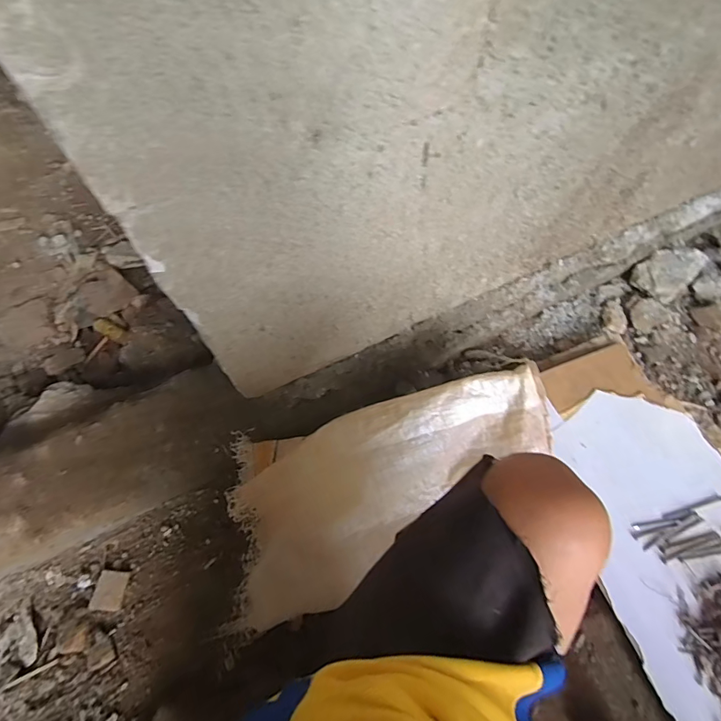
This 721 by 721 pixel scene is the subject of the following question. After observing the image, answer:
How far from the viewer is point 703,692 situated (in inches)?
22.26

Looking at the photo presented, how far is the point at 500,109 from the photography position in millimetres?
420

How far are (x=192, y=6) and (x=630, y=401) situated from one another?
31.25 inches

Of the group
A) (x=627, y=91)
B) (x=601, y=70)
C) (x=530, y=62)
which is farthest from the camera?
(x=627, y=91)

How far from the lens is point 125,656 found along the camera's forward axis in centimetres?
66.9

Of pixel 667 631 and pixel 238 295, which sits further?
pixel 667 631

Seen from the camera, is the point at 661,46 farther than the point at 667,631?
No

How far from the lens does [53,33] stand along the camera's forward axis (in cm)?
23.1

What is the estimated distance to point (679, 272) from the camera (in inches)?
33.40

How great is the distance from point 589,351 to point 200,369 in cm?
70.9

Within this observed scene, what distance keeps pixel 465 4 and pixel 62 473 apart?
830mm

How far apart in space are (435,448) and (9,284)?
1.162 metres

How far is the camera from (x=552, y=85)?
16.66 inches

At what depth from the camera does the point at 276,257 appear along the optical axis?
18.01 inches

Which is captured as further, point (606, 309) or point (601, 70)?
point (606, 309)

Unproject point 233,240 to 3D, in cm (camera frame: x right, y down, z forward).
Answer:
(-12.7, -12.2, 41.5)

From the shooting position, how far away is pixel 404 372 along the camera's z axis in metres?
0.785

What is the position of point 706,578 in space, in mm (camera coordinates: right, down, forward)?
(490, 305, 615)

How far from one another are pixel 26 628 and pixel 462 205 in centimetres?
90.0

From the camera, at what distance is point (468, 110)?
1.326ft

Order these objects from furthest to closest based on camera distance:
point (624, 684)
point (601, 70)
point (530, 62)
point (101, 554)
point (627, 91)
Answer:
1. point (101, 554)
2. point (624, 684)
3. point (627, 91)
4. point (601, 70)
5. point (530, 62)

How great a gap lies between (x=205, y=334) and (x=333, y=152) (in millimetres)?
268

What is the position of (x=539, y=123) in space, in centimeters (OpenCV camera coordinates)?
(20.6, -27.4, 46.0)
